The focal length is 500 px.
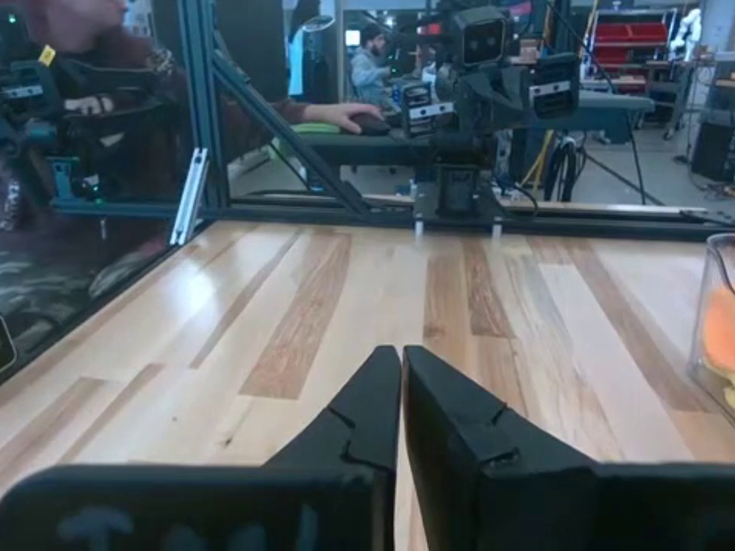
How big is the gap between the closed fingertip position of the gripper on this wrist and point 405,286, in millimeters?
435

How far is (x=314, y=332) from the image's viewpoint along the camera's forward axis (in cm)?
45.2

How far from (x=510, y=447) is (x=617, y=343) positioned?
0.433m

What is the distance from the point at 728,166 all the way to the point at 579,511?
5300 mm

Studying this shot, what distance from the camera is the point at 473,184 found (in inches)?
27.20

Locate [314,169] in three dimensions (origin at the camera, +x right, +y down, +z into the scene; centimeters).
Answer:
(-7.7, -15.4, 72.1)

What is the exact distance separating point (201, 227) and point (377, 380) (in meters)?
0.690

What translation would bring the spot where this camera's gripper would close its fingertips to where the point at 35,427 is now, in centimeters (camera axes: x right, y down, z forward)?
(-23.4, 8.5, 21.9)

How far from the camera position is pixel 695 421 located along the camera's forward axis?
34.9 cm

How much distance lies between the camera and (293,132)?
0.703 meters

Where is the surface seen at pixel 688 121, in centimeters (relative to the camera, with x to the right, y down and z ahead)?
(299.6, -144.0, 471.0)

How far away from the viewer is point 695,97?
464.1cm

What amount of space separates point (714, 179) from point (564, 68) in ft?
15.937

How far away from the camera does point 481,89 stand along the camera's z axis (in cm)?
49.3

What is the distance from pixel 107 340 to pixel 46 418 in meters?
0.103

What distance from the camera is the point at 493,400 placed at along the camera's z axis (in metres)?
0.078

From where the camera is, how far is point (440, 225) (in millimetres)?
708

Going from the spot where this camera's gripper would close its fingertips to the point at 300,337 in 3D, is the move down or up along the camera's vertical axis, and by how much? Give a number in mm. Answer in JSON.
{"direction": "down", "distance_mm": 36}

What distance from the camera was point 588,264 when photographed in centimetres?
60.9

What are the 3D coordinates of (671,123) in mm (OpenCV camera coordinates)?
(2892, -1452, 4796)

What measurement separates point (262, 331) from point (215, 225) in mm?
324

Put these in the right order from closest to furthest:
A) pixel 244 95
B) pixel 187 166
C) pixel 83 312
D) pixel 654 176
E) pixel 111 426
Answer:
pixel 111 426
pixel 83 312
pixel 244 95
pixel 187 166
pixel 654 176

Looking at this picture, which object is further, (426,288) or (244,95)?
(244,95)

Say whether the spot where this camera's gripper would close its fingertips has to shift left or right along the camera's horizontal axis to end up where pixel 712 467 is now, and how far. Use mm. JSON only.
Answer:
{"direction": "right", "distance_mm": 18}

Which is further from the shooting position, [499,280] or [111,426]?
[499,280]

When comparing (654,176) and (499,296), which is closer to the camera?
(499,296)

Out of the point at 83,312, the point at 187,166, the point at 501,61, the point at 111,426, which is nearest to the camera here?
the point at 111,426
